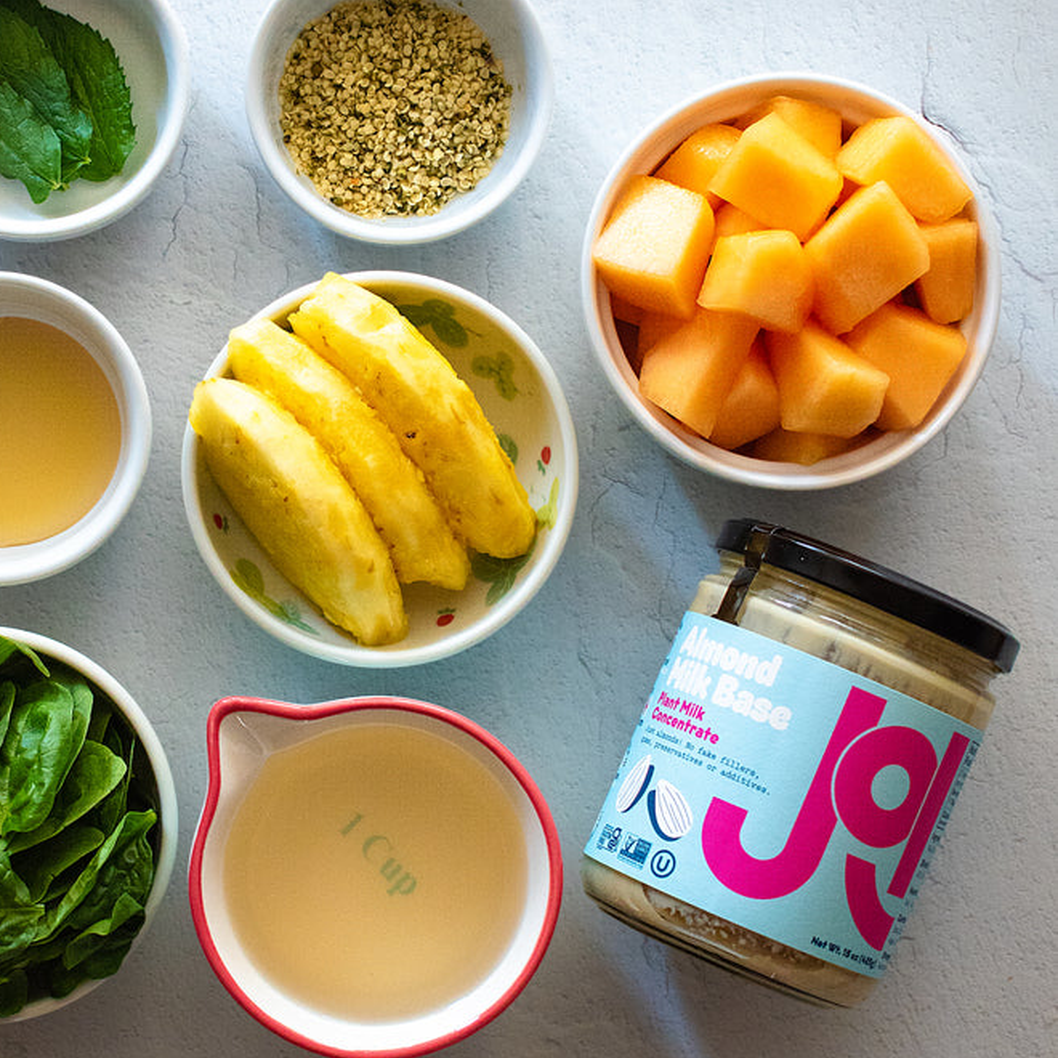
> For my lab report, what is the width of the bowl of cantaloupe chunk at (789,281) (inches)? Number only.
4.4
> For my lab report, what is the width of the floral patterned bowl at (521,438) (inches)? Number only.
4.2
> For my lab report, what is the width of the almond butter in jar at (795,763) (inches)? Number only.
3.2
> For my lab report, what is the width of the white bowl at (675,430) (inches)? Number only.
4.5
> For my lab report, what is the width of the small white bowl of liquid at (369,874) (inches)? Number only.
3.9
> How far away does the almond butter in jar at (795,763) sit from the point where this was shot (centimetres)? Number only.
46.4
